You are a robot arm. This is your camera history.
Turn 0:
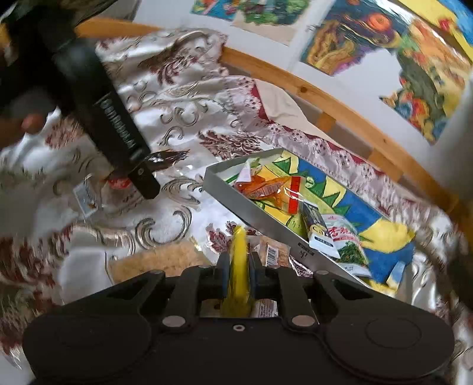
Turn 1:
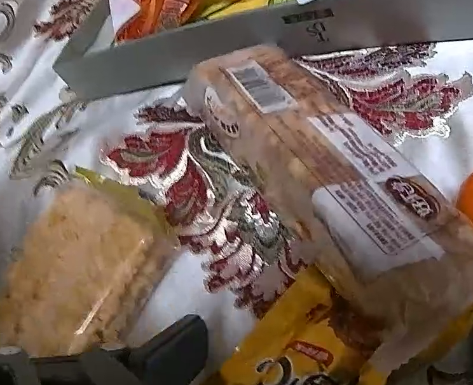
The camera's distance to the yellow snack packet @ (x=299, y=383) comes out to 13.5cm.
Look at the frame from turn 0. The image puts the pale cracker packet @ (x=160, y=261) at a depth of 20.2cm.
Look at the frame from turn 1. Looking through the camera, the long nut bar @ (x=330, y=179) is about 14.3cm away.
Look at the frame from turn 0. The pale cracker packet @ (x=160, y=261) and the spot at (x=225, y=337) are 17.0cm apart.
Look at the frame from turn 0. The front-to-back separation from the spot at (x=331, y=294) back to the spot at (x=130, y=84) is 32.0cm.
